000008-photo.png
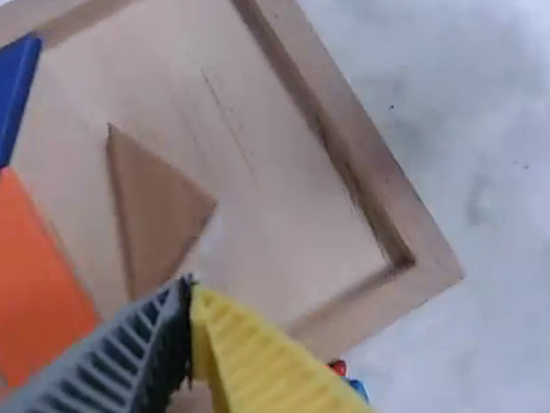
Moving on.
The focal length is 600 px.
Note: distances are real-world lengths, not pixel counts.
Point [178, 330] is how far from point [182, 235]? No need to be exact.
0.05 meters

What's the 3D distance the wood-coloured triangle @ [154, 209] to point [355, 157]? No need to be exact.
0.05 meters

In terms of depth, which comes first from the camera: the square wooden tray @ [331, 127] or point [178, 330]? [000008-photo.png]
point [178, 330]

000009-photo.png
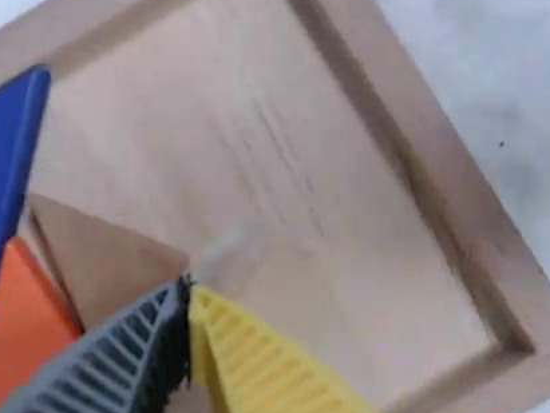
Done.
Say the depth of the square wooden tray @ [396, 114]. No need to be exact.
0.13 meters

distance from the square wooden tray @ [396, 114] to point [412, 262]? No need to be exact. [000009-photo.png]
0.03 meters

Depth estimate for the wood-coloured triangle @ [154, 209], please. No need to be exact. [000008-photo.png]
0.16 meters

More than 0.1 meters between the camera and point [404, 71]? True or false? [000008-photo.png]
true

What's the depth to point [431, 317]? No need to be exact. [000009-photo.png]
0.13 meters

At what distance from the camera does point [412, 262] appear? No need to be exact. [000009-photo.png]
0.13 meters

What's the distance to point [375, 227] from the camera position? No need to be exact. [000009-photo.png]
0.13 meters

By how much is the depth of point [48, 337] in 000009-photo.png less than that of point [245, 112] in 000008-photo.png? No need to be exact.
0.04 meters

